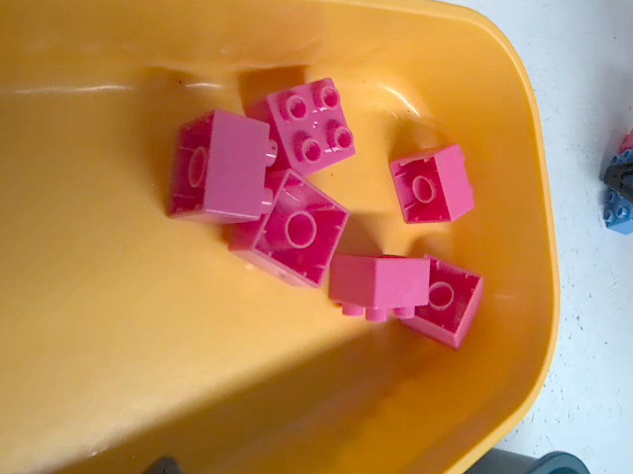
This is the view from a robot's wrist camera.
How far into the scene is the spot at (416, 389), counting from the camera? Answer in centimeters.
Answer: 23.5 centimetres
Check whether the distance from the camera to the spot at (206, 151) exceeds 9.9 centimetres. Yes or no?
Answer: Yes
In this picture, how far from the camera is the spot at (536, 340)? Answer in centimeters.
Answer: 22.5 centimetres
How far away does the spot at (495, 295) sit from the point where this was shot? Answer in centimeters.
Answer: 24.6 centimetres
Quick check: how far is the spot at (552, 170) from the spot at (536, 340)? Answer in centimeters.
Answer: 16.1 centimetres
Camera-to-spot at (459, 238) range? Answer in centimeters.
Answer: 26.1 centimetres
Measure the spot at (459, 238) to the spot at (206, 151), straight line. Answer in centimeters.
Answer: 14.4 centimetres
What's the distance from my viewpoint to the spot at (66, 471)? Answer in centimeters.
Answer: 17.9 centimetres
